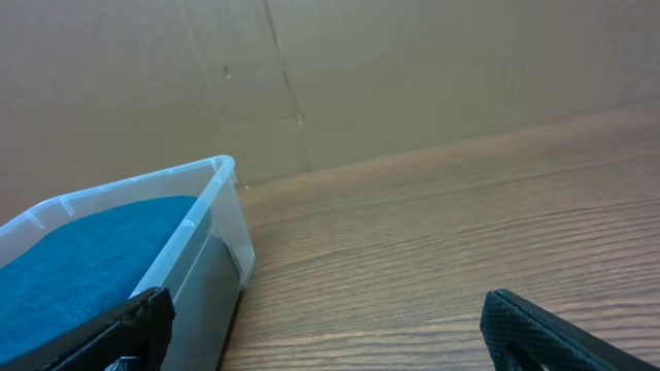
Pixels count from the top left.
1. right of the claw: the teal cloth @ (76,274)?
No
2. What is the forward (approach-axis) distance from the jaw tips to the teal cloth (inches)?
Approximately 5 inches
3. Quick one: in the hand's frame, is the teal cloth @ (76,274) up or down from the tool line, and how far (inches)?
Down 4 inches
